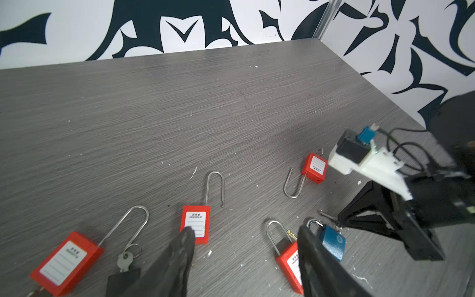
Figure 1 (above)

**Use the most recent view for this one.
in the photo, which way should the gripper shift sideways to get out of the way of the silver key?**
Right.

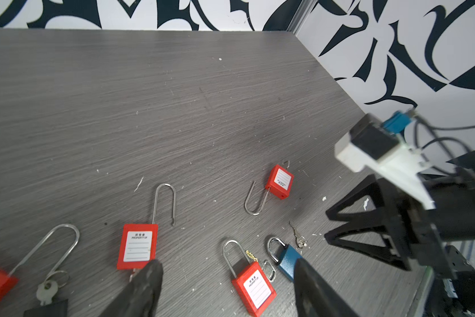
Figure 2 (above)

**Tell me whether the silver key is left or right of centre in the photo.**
Left.

